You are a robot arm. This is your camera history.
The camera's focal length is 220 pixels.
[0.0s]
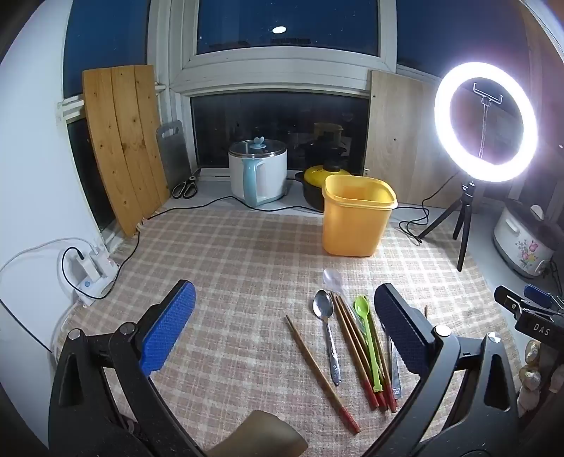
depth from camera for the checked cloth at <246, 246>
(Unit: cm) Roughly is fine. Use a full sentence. Relative to the camera, the checked cloth at <246, 246> sits at a depth of 48 centimeters.
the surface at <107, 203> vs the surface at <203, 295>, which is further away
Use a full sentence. Ranking the surface at <107, 203> and the surface at <203, 295> by depth, the farther comes out as the surface at <107, 203>.
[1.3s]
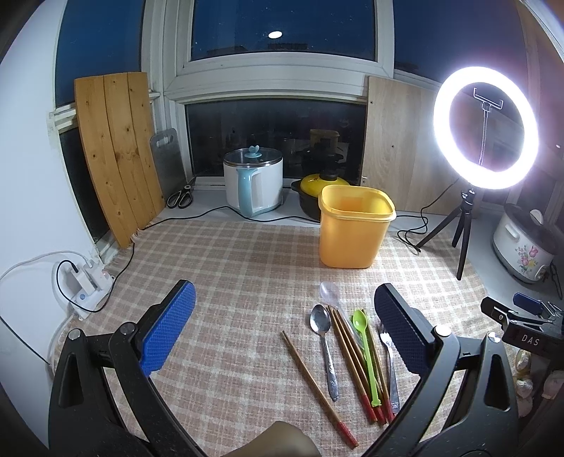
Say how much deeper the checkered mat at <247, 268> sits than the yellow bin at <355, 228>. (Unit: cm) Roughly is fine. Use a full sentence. The range offset of the checkered mat at <247, 268> beyond the yellow bin at <355, 228> is 7 centimeters.
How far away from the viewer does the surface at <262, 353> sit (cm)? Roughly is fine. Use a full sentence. Looking through the camera, the surface at <262, 353> is about 29 centimeters away.
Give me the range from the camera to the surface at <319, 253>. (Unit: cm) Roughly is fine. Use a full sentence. The estimated depth of the surface at <319, 253> from the camera is 46 centimeters.
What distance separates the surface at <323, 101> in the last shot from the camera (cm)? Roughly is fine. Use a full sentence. The surface at <323, 101> in the last shot appears at a camera distance of 62 centimeters.
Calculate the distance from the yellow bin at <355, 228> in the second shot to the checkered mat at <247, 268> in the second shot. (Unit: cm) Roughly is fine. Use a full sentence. The yellow bin at <355, 228> in the second shot and the checkered mat at <247, 268> in the second shot sit about 23 centimeters from each other.
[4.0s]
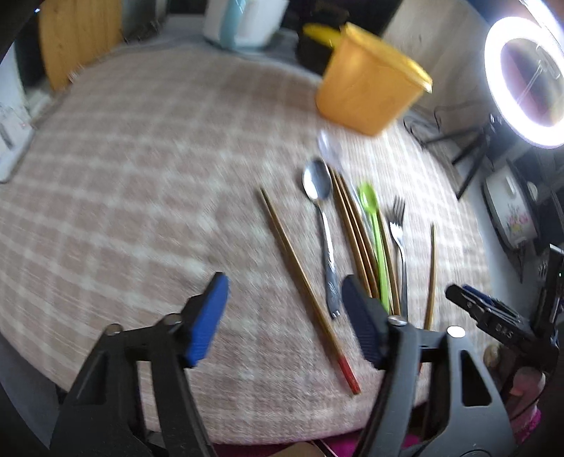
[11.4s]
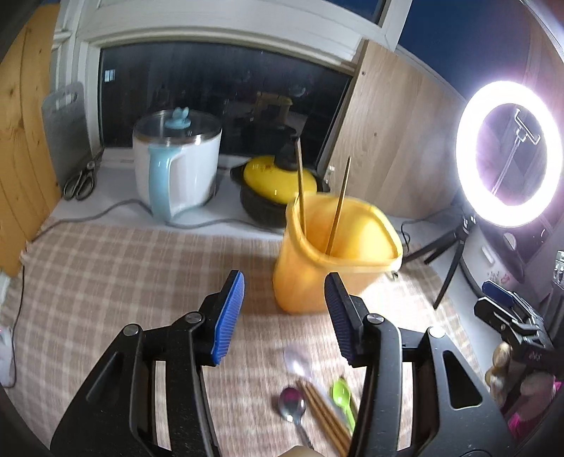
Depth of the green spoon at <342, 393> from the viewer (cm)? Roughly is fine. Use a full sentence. In this image, the depth of the green spoon at <342, 393> is roughly 21 centimeters.
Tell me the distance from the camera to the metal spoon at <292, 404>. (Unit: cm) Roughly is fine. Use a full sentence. From the lens, the metal spoon at <292, 404> is about 19 centimeters away.
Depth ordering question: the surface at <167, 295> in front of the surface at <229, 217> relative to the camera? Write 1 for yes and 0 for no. 1
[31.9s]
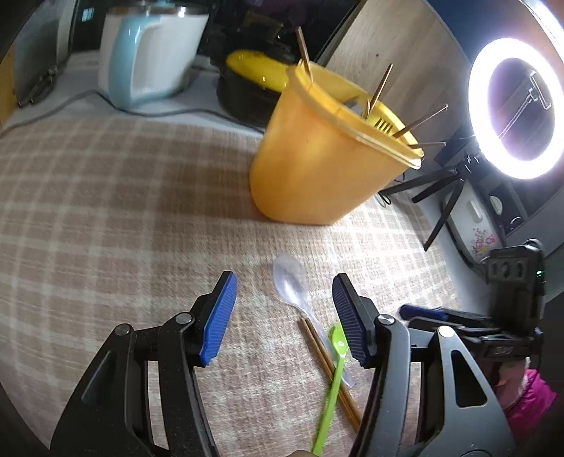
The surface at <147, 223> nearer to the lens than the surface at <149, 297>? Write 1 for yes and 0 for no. 0
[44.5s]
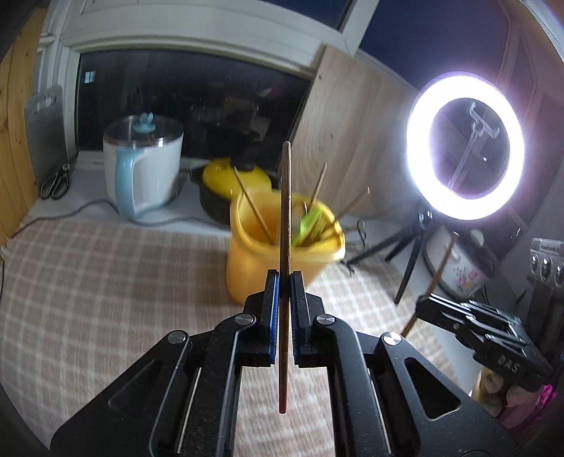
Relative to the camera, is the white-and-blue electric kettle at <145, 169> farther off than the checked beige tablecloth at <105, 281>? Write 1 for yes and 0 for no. 1
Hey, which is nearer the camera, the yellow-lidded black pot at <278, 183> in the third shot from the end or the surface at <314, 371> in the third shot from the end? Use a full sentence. Comparing the yellow-lidded black pot at <278, 183> in the third shot from the end with the surface at <314, 371> in the third shot from the end, the nearer to the camera is the surface at <314, 371> in the third shot from the end.
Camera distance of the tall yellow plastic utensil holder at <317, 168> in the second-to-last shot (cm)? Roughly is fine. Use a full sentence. In camera coordinates, the tall yellow plastic utensil holder at <317, 168> in the second-to-last shot has a depth of 17 centimeters.
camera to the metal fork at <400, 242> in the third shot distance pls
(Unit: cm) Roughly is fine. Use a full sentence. The metal fork at <400, 242> in the third shot lies at roughly 24 centimeters from the camera.
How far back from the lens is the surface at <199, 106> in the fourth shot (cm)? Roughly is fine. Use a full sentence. The picture puts the surface at <199, 106> in the fourth shot at a depth of 44 centimeters.
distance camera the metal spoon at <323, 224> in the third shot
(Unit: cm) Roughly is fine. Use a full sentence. The estimated depth of the metal spoon at <323, 224> in the third shot from the camera is 22 centimeters.
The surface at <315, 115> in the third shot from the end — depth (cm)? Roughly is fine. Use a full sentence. The estimated depth of the surface at <315, 115> in the third shot from the end from the camera is 50 centimeters.
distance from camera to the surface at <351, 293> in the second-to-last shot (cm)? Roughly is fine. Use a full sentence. The depth at the surface at <351, 293> in the second-to-last shot is 9 centimeters.
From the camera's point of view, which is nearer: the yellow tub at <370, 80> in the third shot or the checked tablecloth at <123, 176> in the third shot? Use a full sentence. Between the yellow tub at <370, 80> in the third shot and the checked tablecloth at <123, 176> in the third shot, the lens is nearest to the checked tablecloth.
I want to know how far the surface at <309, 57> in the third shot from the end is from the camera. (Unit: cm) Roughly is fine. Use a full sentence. The distance between the camera and the surface at <309, 57> in the third shot from the end comes out to 37 centimeters.
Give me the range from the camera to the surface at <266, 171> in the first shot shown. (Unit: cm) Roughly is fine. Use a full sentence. The surface at <266, 171> in the first shot shown has a depth from the camera of 57 centimeters.
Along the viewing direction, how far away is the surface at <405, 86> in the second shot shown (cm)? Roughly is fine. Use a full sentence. By my estimate, the surface at <405, 86> in the second shot shown is 48 centimeters from the camera.
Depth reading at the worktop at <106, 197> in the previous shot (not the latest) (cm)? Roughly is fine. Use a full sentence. By my estimate, the worktop at <106, 197> in the previous shot (not the latest) is 16 centimeters from the camera.
